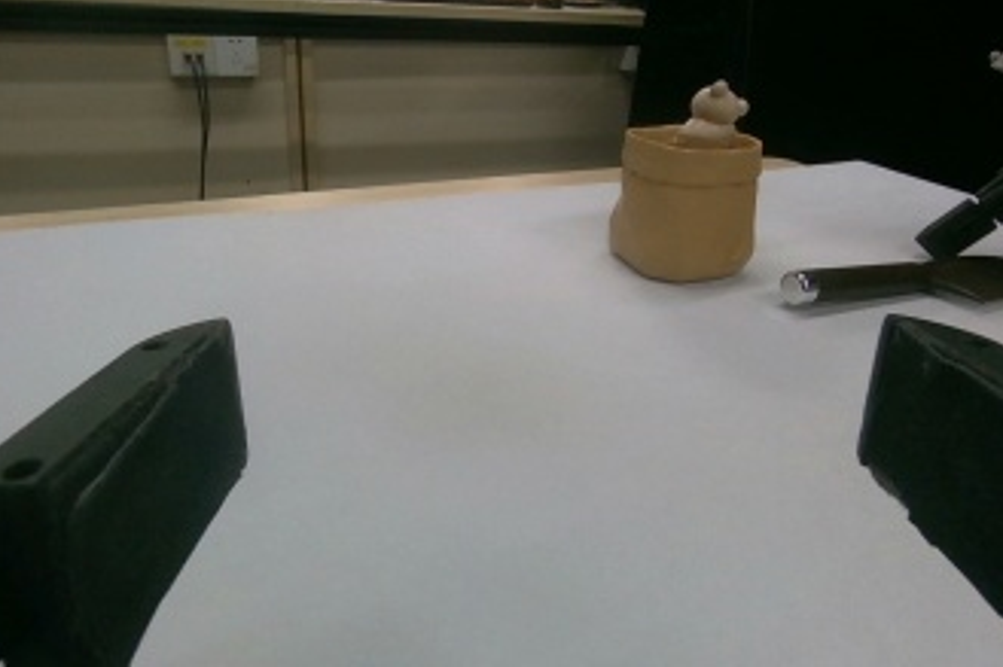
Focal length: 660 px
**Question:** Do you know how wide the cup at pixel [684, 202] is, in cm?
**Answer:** 7.7 cm

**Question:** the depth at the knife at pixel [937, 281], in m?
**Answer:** 0.387 m

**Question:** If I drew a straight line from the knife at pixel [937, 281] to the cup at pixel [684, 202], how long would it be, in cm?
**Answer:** 16.7 cm

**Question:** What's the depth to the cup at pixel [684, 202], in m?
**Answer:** 0.356 m

